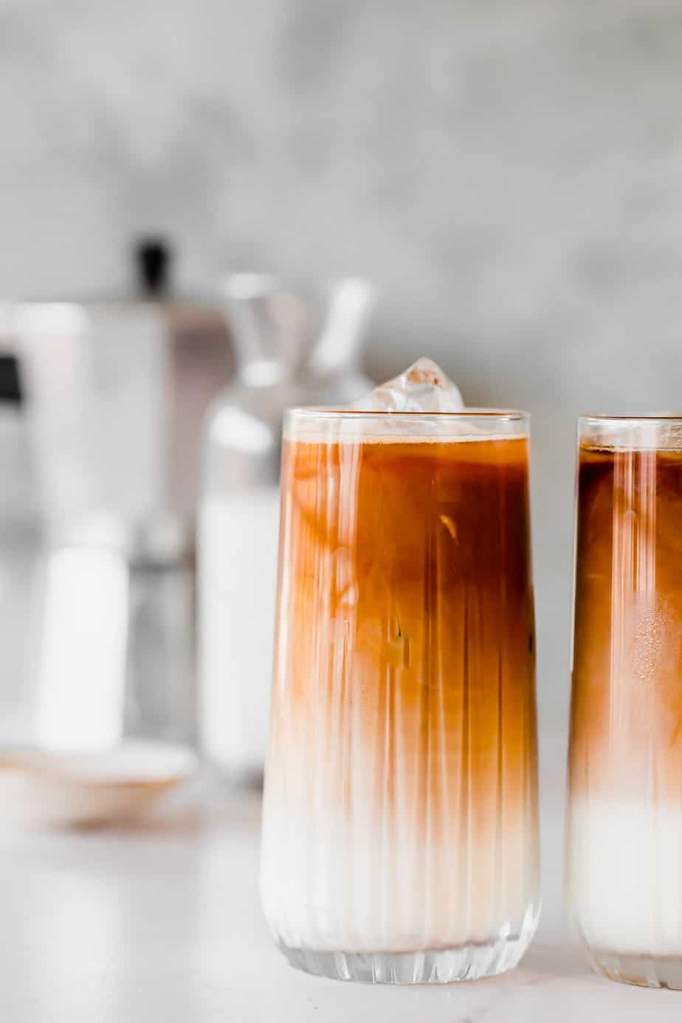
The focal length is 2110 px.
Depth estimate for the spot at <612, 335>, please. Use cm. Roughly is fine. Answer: The depth is 84 centimetres.
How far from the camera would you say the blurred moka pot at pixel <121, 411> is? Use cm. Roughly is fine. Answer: Roughly 78 centimetres from the viewpoint.
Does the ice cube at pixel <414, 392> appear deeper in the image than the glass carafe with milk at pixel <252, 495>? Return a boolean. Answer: False
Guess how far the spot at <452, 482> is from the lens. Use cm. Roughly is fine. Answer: Roughly 51 centimetres.
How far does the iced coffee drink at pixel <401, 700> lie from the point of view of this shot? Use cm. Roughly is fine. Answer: Close to 51 centimetres.
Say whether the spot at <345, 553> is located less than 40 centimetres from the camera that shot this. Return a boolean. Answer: False
